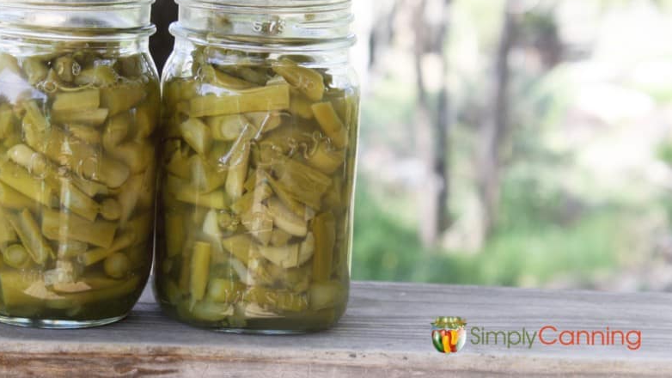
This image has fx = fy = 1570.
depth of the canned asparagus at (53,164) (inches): 23
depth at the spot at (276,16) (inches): 23
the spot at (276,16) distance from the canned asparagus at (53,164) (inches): 4
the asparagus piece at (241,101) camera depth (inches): 23
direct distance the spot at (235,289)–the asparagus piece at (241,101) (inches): 3
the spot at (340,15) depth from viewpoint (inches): 24
